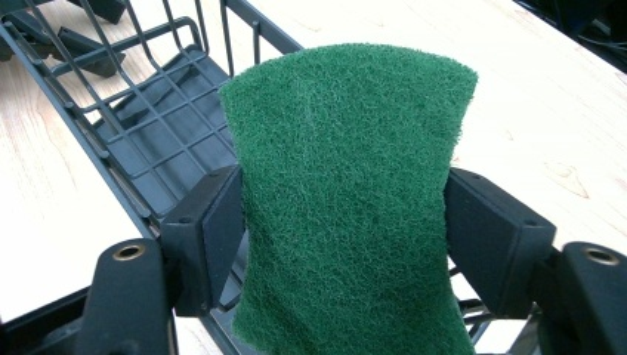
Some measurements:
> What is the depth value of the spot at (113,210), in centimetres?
Roughly 19.8 cm.
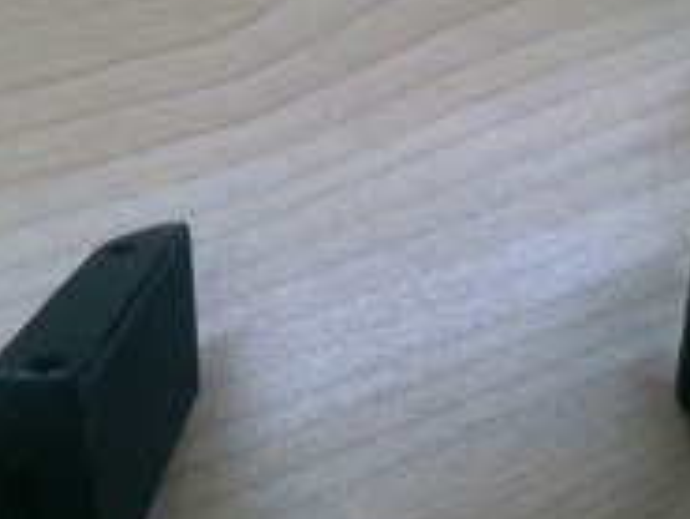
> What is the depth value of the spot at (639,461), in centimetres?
Roughly 10.5 cm.
